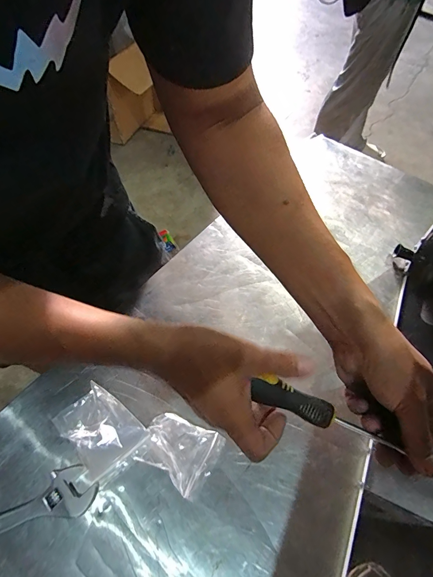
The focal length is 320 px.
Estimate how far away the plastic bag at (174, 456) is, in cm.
39.1
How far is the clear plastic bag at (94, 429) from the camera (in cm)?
40.6
